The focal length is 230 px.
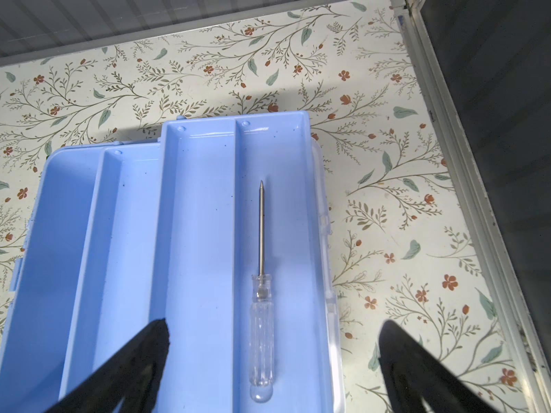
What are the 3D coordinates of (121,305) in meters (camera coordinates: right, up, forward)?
(-0.144, -0.086, 0.216)

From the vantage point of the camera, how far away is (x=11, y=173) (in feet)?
1.147

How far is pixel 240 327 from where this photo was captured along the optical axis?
170mm

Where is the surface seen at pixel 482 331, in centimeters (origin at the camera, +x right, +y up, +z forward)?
(22.4, -12.7, 25.5)

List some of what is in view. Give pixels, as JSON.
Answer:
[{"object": "clear-handled screwdriver", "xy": [261, 303]}]

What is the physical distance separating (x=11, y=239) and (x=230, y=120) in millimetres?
377

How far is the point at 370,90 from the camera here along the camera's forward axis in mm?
335

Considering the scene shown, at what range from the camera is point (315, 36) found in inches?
14.37

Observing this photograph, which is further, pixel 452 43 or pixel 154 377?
pixel 452 43

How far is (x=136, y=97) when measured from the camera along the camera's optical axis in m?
0.365

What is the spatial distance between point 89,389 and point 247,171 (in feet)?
0.522

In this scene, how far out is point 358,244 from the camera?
0.287 meters

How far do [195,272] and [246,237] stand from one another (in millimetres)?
48

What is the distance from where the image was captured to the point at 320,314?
15.4cm

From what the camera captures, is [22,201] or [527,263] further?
[22,201]

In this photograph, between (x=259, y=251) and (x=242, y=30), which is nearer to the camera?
(x=259, y=251)

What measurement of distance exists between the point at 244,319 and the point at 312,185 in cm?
10.5

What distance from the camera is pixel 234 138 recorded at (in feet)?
0.642
